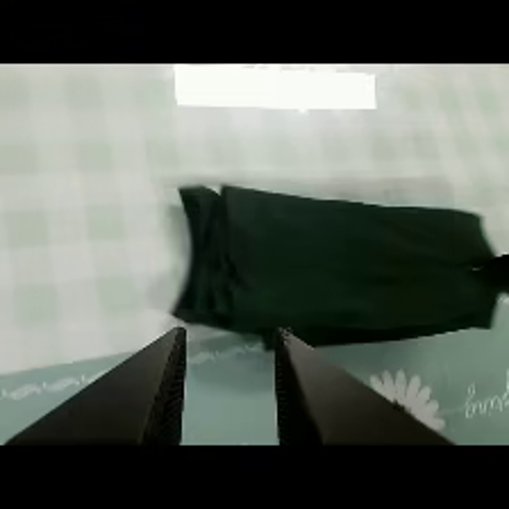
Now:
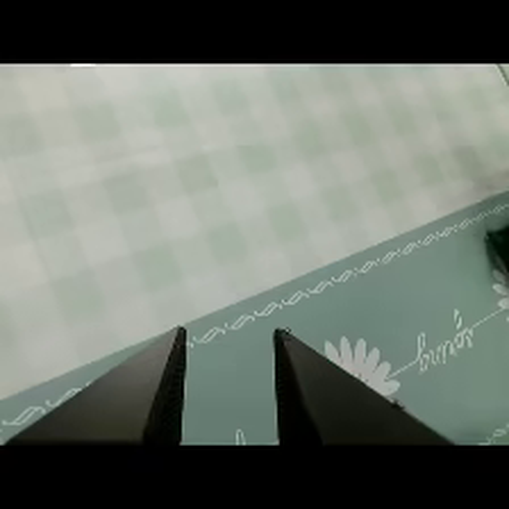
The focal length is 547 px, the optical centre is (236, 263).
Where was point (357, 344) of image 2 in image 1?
[412, 379]
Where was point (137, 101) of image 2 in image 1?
[259, 145]
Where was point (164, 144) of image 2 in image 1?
[275, 182]
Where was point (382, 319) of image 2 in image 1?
[438, 363]
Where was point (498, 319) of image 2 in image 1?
out of view
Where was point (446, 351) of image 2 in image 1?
[493, 404]
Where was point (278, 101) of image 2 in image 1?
[373, 162]
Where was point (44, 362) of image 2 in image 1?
[156, 335]
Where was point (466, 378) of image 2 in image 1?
out of view
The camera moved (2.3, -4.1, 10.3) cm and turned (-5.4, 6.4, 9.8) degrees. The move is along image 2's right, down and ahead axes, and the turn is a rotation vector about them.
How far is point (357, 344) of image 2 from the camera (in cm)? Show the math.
Same point in image 1: (412, 379)
Lens distortion: small
With the camera's turn undone = (412, 379) rotated by (5.4, -6.4, -9.8) degrees = (357, 299)
Parallax in y = 299 - 344 = -45 px
Pixels from centre = 299 - 263 = 36 px
Depth = (focal length · move down - pixels from centre · move ahead) / parallax = (547 · (-4.1) - 36 · 10.3) / (-45) = (-2242.7 - 370.8) / (-45) = -2613.5 / (-45) = 58.1 cm
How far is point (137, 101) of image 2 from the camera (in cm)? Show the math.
Same point in image 1: (259, 145)
Lens distortion: small
With the camera's turn undone = (259, 145) rotated by (5.4, -6.4, -9.8) degrees = (172, 92)
Parallax in x = 172 - 137 = 35 px
Pixels from centre = 172 - 236 = -64 px
Depth = (focal length · move right - pixels from centre · move ahead) / parallax = (547 · 2.3 - (-64) · 10.3) / 35 = (1258.1 - (-659.2)) / 35 = 1917.3 / 35 = 54.8 cm
